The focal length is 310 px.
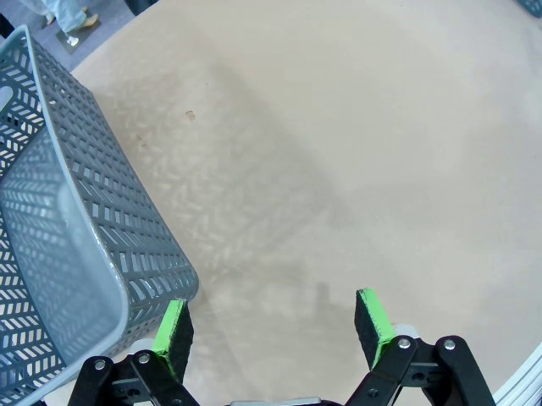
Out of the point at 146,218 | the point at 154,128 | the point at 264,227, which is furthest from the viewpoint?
the point at 154,128

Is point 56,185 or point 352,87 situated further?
point 56,185

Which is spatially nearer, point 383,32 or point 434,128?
point 434,128

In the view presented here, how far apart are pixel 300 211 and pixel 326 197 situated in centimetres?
2.5

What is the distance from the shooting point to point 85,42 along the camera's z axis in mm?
1482

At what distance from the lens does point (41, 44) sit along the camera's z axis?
1578 mm

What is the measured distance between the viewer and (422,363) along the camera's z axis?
8.7cm

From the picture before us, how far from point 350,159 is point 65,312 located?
0.33 m

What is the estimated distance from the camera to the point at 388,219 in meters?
0.24

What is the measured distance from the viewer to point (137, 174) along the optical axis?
0.28 meters

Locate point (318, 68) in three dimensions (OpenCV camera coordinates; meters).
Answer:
(0.046, -0.130, 0.271)

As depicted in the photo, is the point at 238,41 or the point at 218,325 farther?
the point at 238,41

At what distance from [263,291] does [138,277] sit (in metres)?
0.12

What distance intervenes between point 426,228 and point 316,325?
0.403ft

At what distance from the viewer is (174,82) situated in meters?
0.29

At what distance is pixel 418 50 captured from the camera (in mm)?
262

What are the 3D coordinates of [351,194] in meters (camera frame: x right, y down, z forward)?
(0.067, -0.008, 0.249)

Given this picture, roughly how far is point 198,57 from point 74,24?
182.5 centimetres

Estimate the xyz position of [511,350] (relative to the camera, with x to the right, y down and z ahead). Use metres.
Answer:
(0.232, 0.142, 0.204)

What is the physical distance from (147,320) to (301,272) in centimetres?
12.6

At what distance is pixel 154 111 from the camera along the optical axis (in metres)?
0.29

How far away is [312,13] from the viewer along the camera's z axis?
284 mm

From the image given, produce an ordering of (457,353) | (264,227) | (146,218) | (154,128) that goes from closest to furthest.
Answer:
(457,353), (146,218), (264,227), (154,128)
